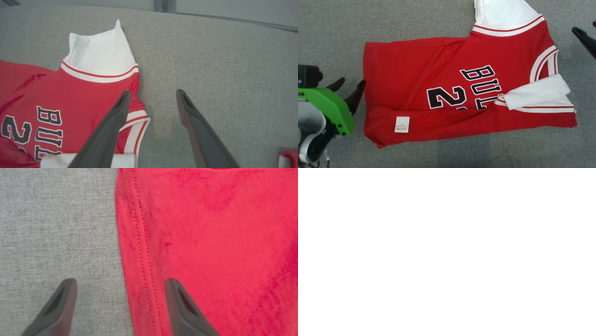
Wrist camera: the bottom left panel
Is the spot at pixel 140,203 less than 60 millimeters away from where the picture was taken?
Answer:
No
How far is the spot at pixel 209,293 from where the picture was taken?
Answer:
14.8 centimeters
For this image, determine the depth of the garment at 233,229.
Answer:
15.9 centimeters
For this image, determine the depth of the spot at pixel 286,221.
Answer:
16.9 centimeters
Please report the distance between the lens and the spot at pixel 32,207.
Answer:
12.7 centimeters
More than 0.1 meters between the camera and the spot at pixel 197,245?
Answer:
Yes
